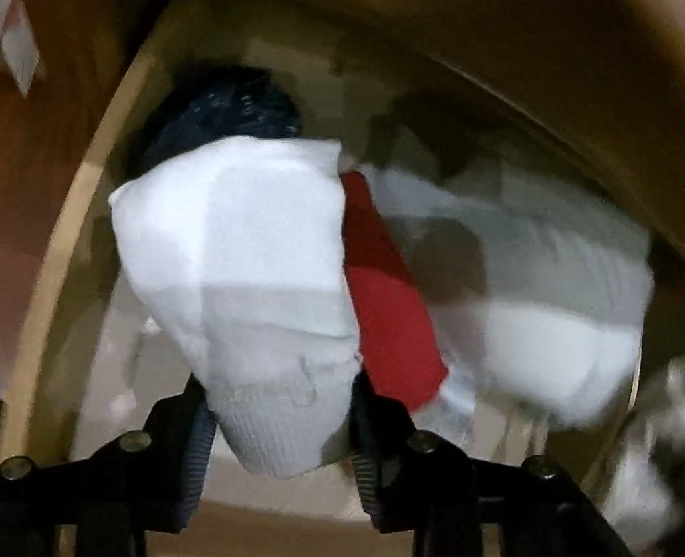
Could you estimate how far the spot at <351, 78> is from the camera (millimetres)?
242 mm.
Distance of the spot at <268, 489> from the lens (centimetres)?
19.2 cm.
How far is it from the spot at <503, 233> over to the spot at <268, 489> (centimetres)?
17.6 cm.
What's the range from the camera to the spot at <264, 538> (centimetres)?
17.3 cm.
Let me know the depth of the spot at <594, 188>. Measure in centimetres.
19.9 cm.
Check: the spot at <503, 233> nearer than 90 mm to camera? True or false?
False.
